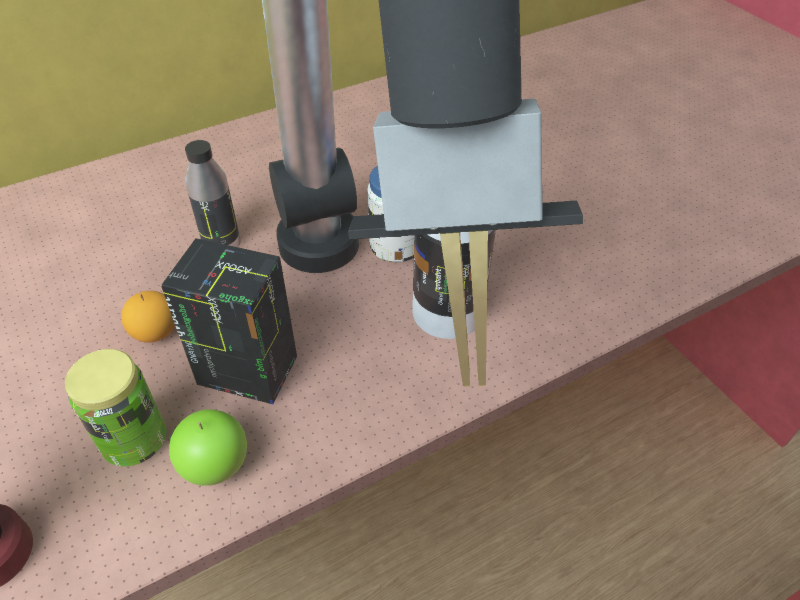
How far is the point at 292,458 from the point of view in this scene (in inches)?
28.29

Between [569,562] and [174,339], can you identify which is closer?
[174,339]

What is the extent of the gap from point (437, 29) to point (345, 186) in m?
0.512

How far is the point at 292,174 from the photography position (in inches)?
31.91

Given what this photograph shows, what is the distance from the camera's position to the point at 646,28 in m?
1.357

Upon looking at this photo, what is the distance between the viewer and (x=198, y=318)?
68.2 centimetres

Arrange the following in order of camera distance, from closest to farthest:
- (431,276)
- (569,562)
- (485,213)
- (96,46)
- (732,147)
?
(485,213), (431,276), (96,46), (732,147), (569,562)

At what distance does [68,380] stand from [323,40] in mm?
408

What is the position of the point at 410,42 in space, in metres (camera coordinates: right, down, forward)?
(0.005, -0.124, 0.334)

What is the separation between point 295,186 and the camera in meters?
0.814

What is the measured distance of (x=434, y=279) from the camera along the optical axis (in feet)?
2.493

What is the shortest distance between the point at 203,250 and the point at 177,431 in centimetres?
17.9

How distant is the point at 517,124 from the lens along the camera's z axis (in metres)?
0.361

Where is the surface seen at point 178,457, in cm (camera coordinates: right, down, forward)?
(-21.0, 14.9, 65.7)

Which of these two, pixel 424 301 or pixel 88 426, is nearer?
pixel 88 426

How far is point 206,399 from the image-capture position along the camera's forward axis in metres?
0.767

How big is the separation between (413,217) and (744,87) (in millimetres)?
1065
